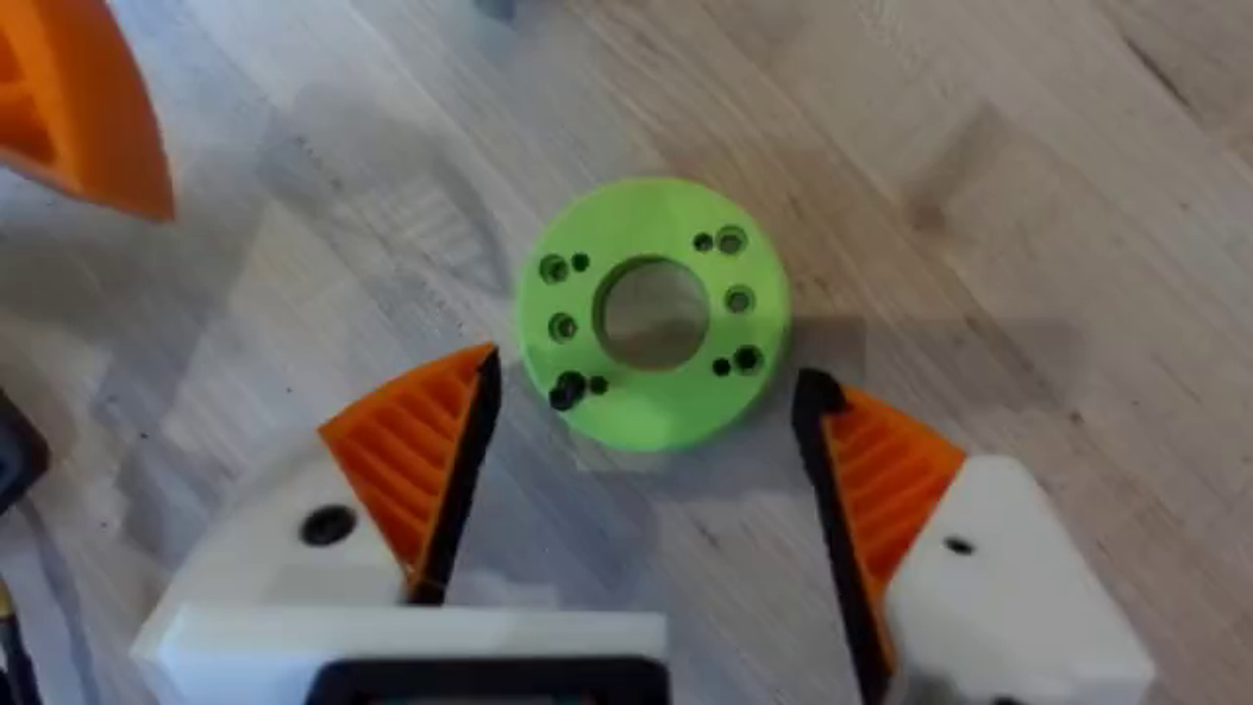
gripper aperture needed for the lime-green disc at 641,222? 83 millimeters
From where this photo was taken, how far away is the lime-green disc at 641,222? 226 millimeters
